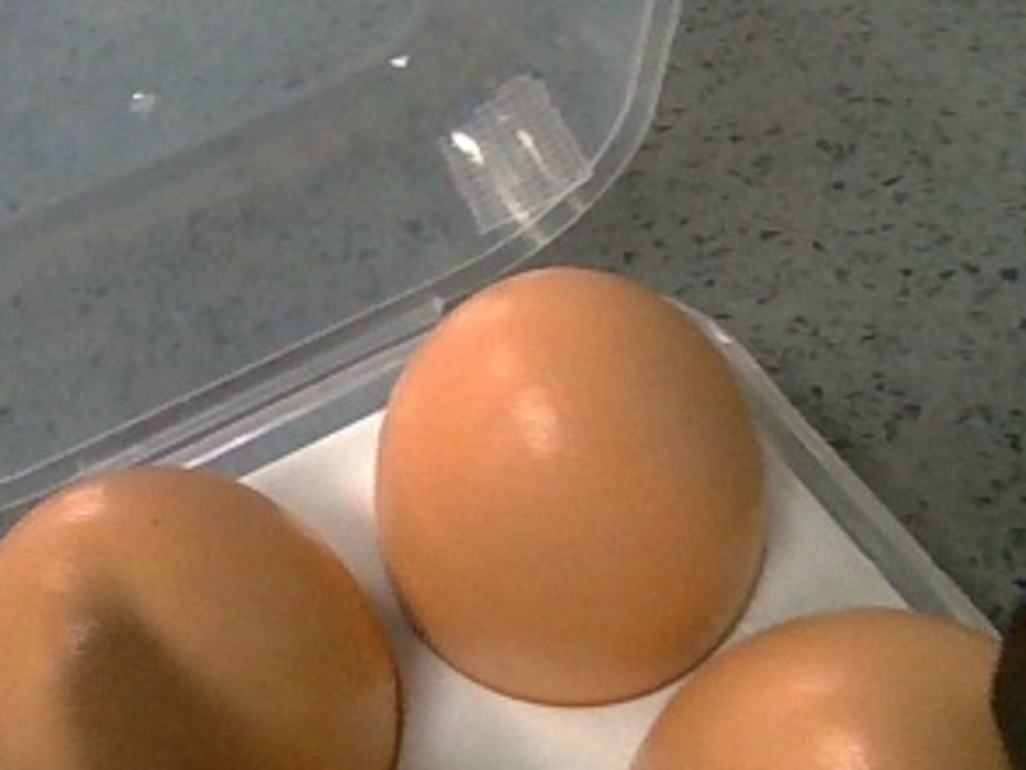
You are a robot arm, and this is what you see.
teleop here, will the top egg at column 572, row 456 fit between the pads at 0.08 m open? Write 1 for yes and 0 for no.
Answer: 1
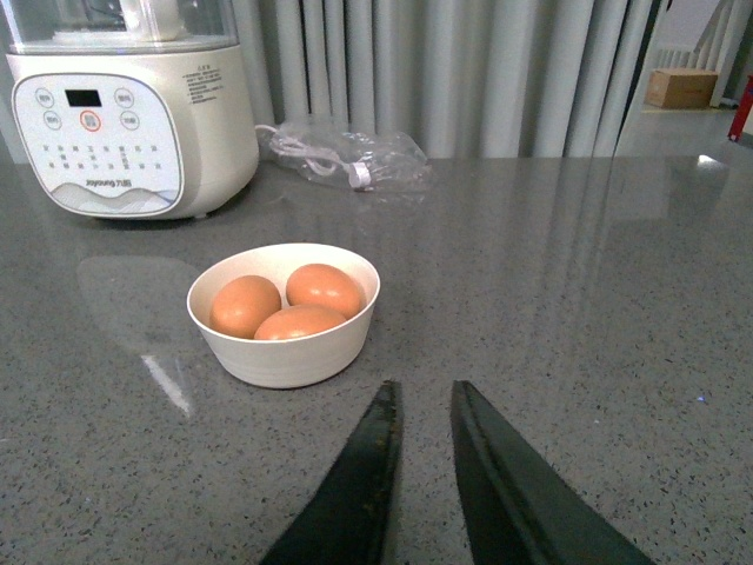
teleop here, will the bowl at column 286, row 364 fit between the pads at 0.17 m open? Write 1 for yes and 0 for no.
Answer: 1
